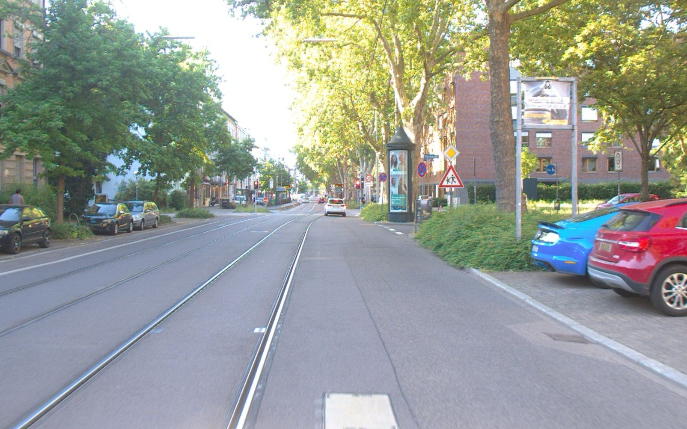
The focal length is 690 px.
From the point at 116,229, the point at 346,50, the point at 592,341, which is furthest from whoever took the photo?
the point at 346,50

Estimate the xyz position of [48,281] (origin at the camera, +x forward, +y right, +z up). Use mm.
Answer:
(12692, -5389, -1165)

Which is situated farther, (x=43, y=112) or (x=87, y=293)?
(x=43, y=112)

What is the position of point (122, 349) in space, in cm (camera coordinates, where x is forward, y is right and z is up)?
(691, -219, -128)

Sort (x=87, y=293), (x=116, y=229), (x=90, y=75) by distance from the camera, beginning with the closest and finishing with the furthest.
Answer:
(x=87, y=293) → (x=90, y=75) → (x=116, y=229)

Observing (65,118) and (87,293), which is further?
(65,118)

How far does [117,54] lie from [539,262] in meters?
19.5

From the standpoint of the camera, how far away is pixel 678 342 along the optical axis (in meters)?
7.70

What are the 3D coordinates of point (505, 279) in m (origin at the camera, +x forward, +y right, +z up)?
(13.22, 3.10, -1.18)

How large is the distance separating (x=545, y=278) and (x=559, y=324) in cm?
396

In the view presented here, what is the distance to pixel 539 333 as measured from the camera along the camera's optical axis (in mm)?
8256

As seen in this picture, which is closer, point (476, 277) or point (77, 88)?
point (476, 277)

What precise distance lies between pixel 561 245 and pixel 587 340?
4001 millimetres

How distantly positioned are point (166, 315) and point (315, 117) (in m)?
50.6

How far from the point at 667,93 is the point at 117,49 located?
70.6 feet

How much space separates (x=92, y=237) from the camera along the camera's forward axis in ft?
95.7

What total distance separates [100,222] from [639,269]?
26.7 meters

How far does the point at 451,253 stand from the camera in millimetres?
16732

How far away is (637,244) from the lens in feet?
31.2

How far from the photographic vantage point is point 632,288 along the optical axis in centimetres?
952

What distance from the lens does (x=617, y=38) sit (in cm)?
3292

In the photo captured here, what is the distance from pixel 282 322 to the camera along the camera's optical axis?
8.45 meters

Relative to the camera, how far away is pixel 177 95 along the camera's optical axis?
43051mm
